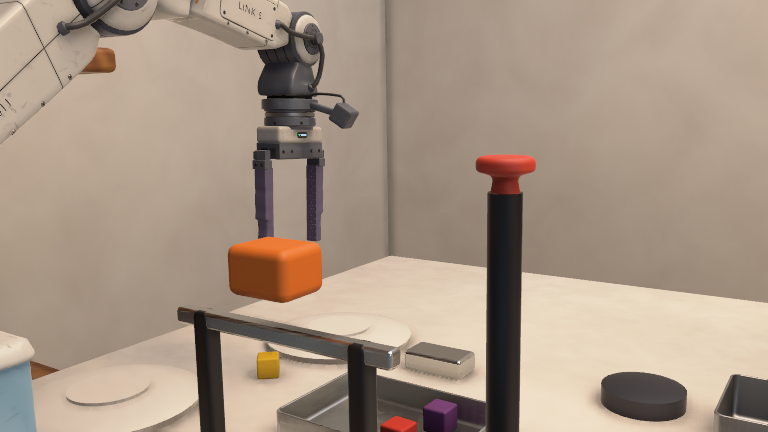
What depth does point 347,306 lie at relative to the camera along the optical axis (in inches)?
52.03

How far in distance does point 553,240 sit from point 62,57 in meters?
2.067

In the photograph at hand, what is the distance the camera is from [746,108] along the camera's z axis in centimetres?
206.5

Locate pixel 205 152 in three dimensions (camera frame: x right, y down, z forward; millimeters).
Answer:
(-499, -178, 1994)

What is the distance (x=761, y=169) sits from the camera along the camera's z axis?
206.6 cm

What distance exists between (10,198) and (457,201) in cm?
153.2

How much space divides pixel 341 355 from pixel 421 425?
0.349m

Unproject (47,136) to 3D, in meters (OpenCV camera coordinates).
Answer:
(-0.755, -0.178, 1.601)

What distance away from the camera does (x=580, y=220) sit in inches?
93.84

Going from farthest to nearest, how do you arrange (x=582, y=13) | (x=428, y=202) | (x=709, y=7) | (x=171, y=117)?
(x=428, y=202), (x=582, y=13), (x=709, y=7), (x=171, y=117)

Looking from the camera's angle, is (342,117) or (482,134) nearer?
(342,117)

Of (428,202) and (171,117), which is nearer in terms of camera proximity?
(171,117)

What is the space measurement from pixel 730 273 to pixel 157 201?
5.499 feet

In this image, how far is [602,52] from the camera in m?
2.266

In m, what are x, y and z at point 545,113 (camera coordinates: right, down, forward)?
(0.543, -0.344, 2.397)

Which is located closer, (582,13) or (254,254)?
(254,254)

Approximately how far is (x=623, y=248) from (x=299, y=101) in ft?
5.649

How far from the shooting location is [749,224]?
210.4cm

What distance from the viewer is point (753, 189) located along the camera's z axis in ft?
6.840

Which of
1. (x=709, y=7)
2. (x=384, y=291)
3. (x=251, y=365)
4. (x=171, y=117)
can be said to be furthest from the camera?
(x=709, y=7)

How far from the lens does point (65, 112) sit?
163.3cm

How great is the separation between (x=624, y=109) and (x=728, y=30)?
36.4 cm

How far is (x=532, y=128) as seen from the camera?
2.430 meters
